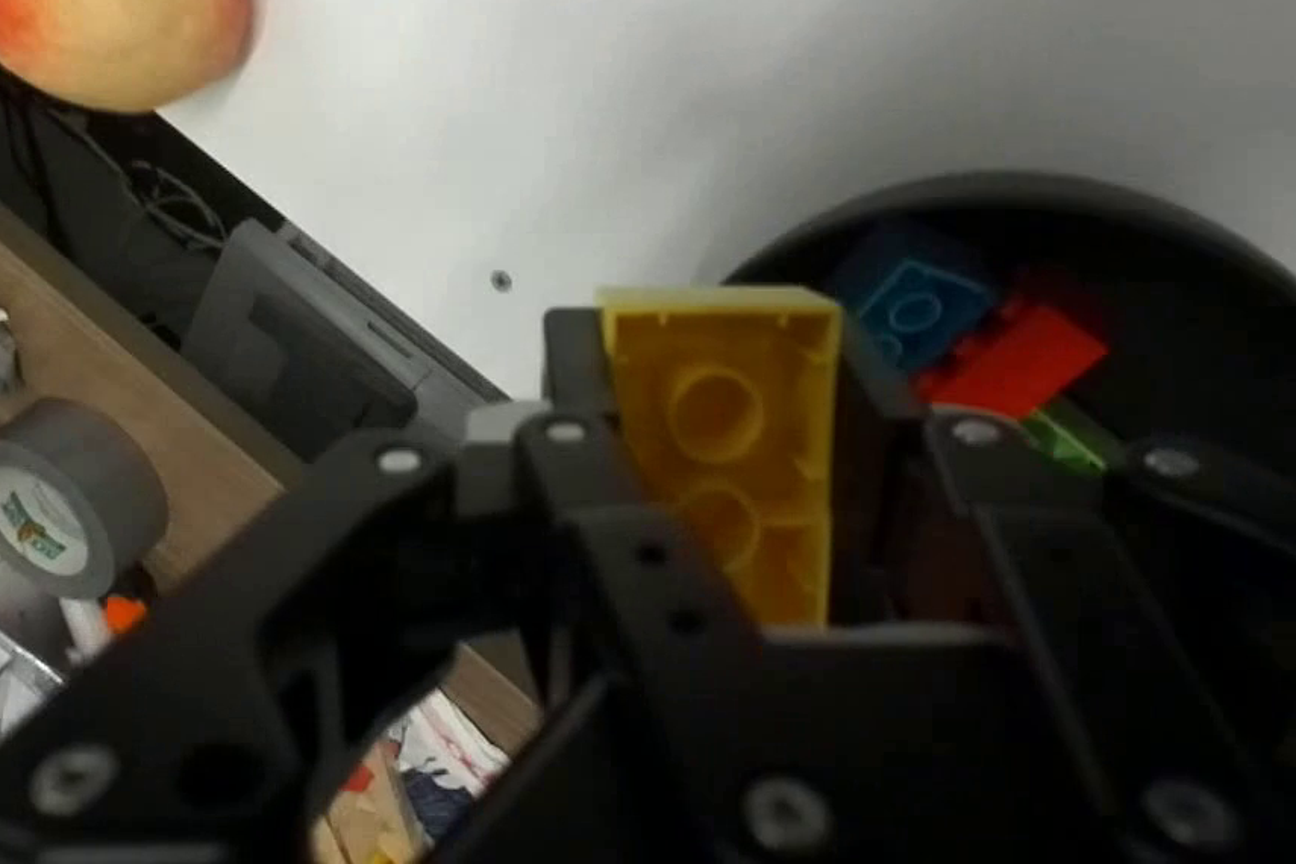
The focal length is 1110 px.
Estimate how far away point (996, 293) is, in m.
0.282
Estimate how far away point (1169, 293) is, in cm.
26.8
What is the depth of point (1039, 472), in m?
0.119
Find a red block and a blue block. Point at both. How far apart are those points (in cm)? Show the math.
Red block: at (1017, 361), depth ~ 28.5 cm
Blue block: at (910, 285), depth ~ 28.1 cm
Difference in the image plane ~ 3.5 cm
Depth difference = 28.5 - 28.1 = 0.4 cm
Distance = sqrt(difference in the image plane**2 + depth difference**2) = sqrt(3.5**2 + 0.4**2) = 3.5 cm
